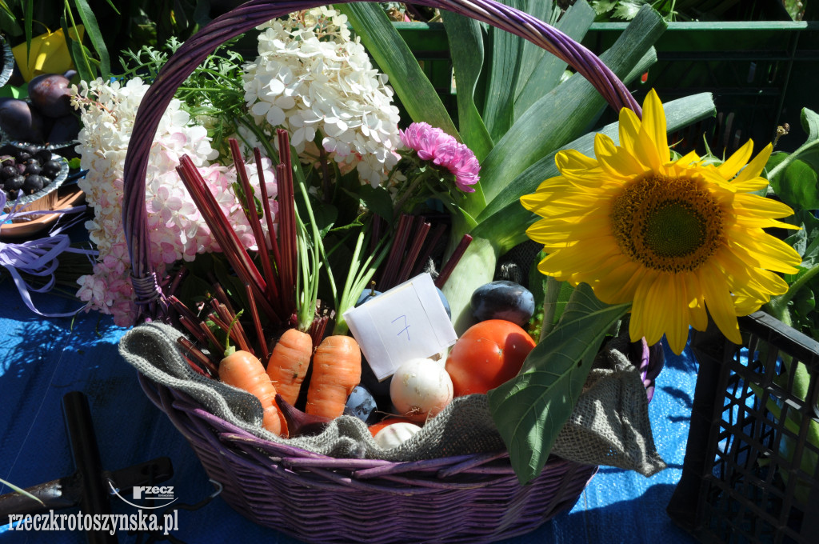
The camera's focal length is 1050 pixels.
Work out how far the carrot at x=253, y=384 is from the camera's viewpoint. about 884 millimeters
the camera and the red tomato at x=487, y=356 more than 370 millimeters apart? yes
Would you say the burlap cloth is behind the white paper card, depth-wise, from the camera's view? no
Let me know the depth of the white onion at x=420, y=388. about 896 millimeters
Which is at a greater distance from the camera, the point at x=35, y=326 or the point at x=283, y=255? the point at x=35, y=326
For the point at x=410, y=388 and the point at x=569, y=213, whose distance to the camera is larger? the point at x=410, y=388
